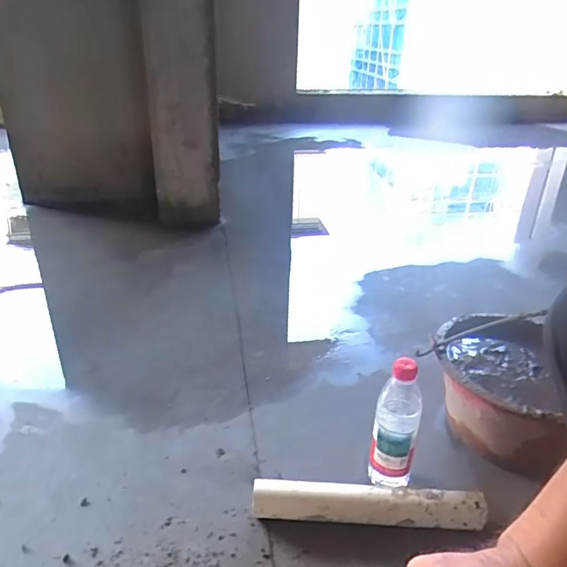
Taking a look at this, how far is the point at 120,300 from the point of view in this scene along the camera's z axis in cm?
123.4

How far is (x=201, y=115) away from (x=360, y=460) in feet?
3.610

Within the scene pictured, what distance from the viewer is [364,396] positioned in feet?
3.092

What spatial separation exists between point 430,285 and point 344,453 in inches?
26.74

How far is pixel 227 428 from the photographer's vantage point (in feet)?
2.830

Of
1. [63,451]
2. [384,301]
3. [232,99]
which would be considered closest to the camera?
[63,451]

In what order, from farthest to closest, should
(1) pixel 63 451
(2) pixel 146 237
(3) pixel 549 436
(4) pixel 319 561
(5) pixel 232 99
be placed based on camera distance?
(5) pixel 232 99
(2) pixel 146 237
(1) pixel 63 451
(3) pixel 549 436
(4) pixel 319 561

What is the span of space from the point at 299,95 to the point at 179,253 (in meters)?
1.523

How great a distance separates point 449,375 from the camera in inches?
30.71

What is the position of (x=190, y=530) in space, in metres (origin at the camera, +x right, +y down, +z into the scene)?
(-0.130, 0.347, 0.680)

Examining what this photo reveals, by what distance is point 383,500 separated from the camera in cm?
67.6

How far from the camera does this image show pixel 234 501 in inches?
28.53

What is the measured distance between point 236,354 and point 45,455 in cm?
40.6

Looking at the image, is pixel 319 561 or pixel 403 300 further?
pixel 403 300

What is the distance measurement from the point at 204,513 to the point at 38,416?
1.245ft

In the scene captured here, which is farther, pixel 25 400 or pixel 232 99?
pixel 232 99

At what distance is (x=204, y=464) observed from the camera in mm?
793

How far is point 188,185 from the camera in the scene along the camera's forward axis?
5.319ft

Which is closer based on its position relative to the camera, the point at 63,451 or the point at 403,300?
the point at 63,451

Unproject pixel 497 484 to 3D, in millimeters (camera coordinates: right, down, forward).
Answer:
(340, 320, 770)

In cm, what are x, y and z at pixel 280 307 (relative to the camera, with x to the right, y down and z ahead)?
(-0.8, 6.4, 130.8)

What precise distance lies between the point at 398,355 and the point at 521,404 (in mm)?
346

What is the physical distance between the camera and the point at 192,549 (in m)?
0.656
